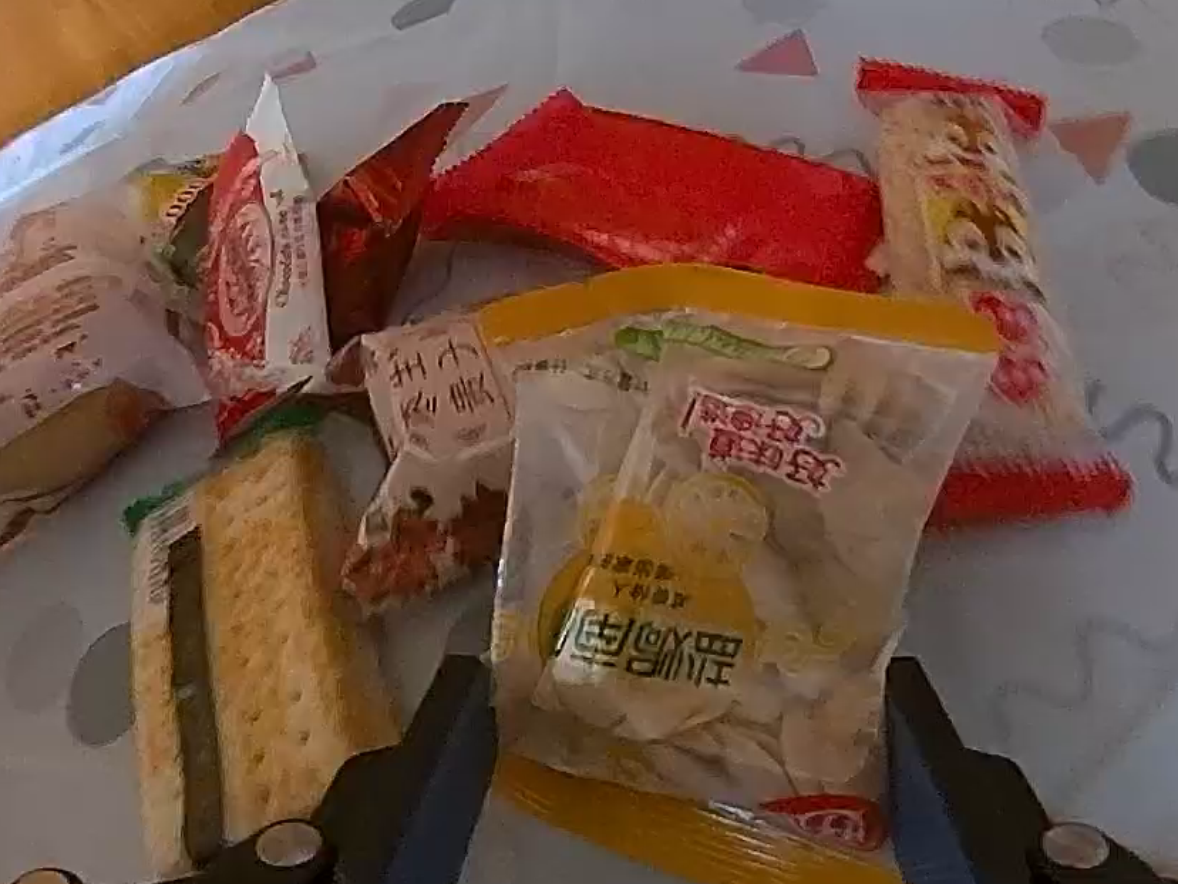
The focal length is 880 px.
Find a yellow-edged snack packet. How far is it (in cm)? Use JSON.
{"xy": [724, 484], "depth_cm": 11.3}
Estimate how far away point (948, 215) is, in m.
0.150
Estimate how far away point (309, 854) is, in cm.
7.2
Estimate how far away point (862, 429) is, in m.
0.111
